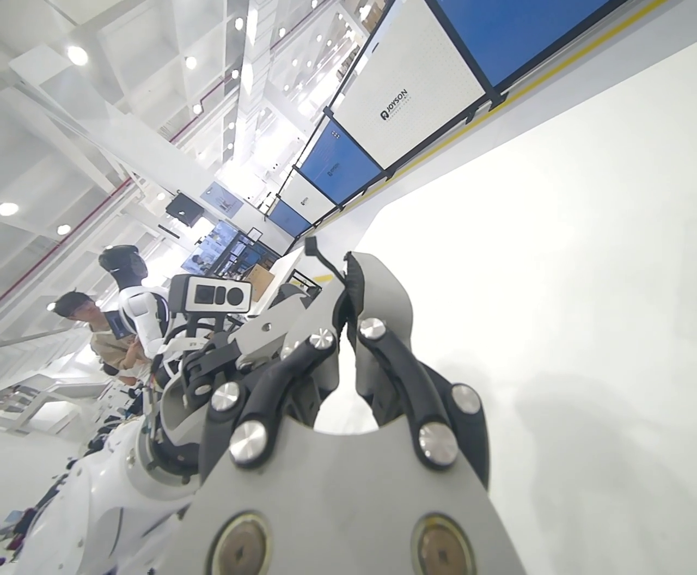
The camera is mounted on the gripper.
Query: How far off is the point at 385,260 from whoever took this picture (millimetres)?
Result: about 498 mm
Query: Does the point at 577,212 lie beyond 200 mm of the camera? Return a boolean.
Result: true
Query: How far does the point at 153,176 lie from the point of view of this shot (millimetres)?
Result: about 3466 mm
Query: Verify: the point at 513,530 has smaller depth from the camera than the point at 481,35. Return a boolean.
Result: true
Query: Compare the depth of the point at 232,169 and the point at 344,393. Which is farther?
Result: the point at 232,169
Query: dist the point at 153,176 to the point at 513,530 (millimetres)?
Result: about 4807 mm
